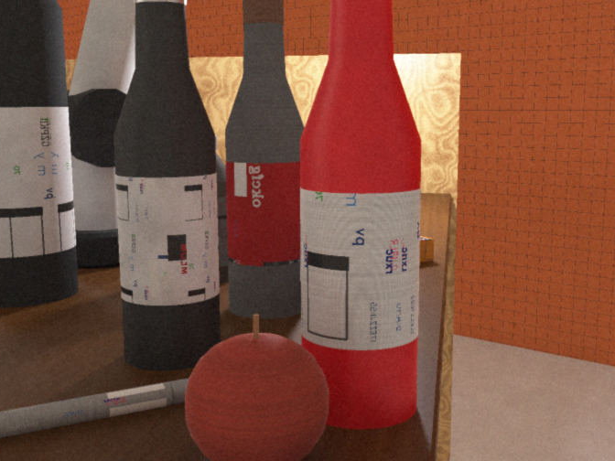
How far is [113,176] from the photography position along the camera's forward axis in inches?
29.22

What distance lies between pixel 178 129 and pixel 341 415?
18.5 cm

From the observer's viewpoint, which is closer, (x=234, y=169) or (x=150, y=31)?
(x=150, y=31)

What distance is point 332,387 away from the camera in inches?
14.26

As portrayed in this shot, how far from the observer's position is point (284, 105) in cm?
53.8

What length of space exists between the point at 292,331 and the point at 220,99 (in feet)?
3.099

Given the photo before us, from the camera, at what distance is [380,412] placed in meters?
0.361

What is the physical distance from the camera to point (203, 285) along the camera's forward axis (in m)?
0.448

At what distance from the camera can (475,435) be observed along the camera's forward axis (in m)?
2.382

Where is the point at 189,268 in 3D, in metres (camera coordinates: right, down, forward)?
(-0.069, 0.022, 0.440)

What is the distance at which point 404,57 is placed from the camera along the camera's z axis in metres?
1.320

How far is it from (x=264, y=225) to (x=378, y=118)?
0.702 ft

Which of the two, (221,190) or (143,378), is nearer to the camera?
(143,378)

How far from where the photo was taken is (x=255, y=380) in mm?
296

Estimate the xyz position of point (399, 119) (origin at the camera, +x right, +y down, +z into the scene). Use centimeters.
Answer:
(4.3, -5.2, 34.7)

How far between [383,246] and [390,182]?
0.099ft

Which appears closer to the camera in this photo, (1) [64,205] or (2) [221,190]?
(1) [64,205]
